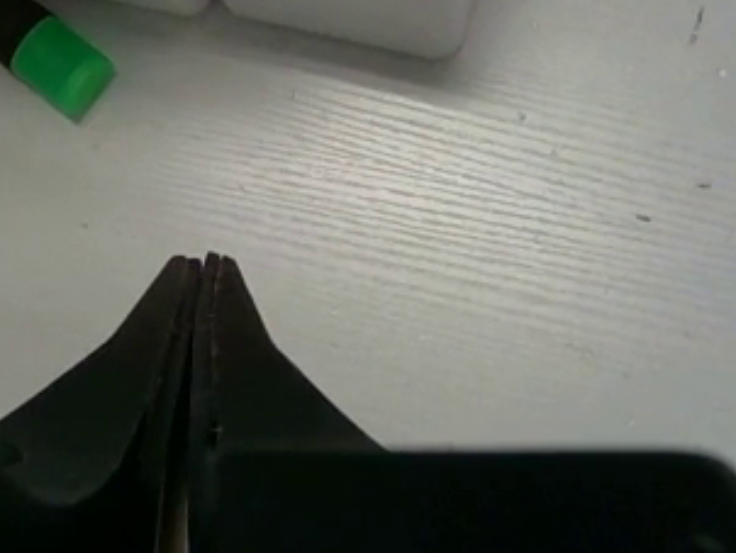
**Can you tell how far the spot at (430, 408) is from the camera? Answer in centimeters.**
Looks like 32.5 cm.

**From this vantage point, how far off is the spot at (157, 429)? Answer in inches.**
Roughly 3.3 in.

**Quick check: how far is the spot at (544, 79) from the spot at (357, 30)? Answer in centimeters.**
roughly 6.7 cm

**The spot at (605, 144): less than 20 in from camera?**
Yes.

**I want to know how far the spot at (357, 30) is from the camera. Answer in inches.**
12.8 in or so.

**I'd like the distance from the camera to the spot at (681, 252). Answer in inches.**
Depth: 12.7 in.

